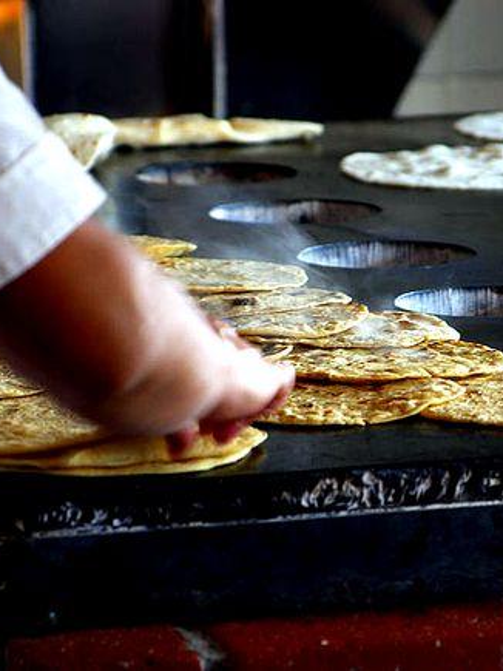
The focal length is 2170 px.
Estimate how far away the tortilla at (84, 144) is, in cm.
239.8
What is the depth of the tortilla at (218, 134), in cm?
258.3
